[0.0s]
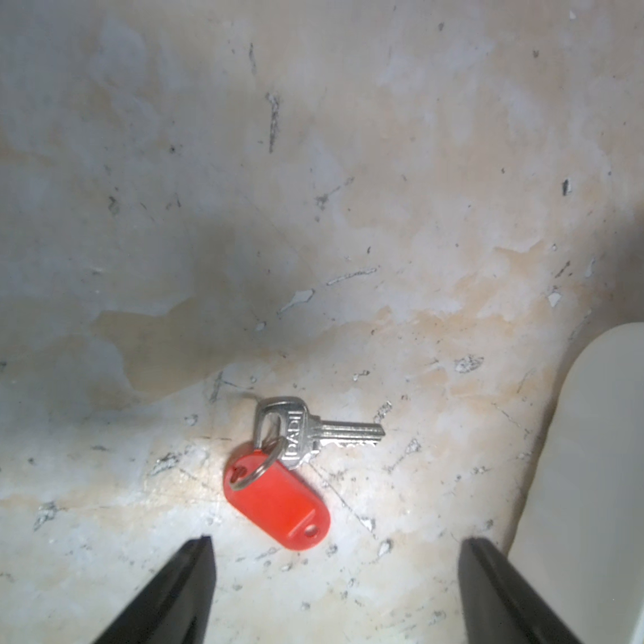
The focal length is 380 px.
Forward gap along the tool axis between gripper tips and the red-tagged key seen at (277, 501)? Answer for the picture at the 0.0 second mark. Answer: Close to 0.039 metres.
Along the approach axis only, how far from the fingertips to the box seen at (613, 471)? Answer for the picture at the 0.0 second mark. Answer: About 0.047 metres, forward only.
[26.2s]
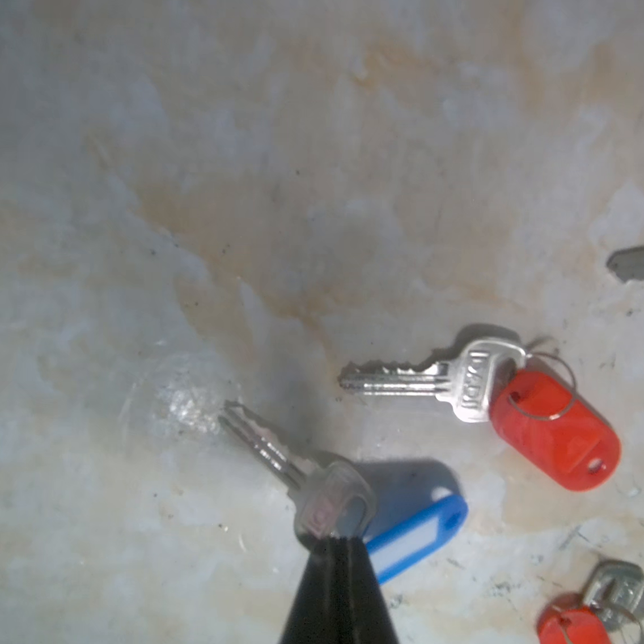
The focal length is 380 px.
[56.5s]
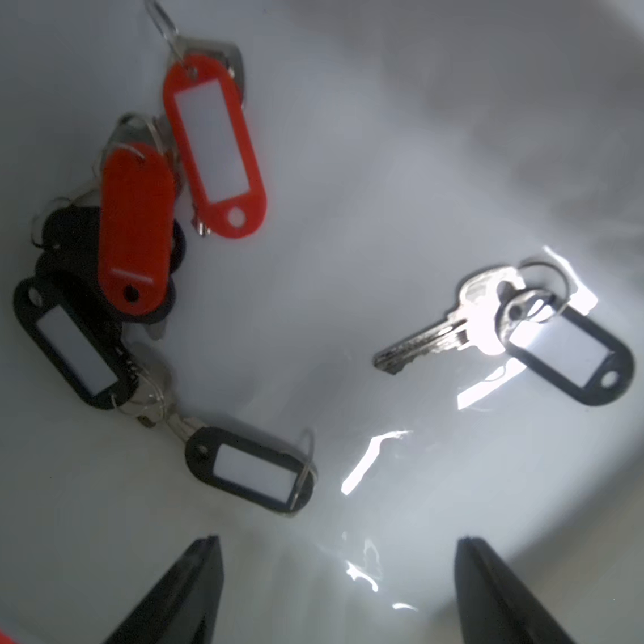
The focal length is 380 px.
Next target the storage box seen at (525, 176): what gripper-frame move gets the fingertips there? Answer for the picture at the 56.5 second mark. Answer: Travel 0.054 metres right, 0.077 metres up and 0.063 metres forward.
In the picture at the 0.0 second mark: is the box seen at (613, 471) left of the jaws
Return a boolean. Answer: False
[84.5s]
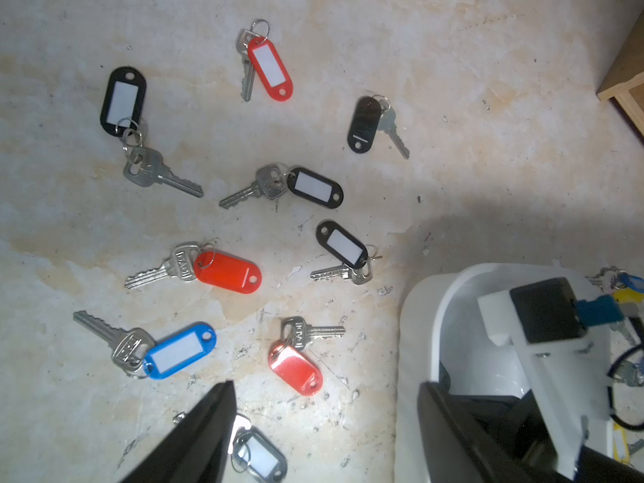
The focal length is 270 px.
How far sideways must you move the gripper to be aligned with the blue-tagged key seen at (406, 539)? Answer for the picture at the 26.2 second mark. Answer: About 0.017 metres right.
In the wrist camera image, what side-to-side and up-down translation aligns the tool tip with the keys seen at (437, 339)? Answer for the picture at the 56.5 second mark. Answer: 0.030 metres right and 0.030 metres up, roughly.
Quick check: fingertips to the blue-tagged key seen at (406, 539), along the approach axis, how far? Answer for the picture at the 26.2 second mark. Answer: Something like 0.017 metres.
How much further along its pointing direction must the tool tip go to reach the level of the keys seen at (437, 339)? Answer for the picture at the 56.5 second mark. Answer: About 0.054 metres, forward only.
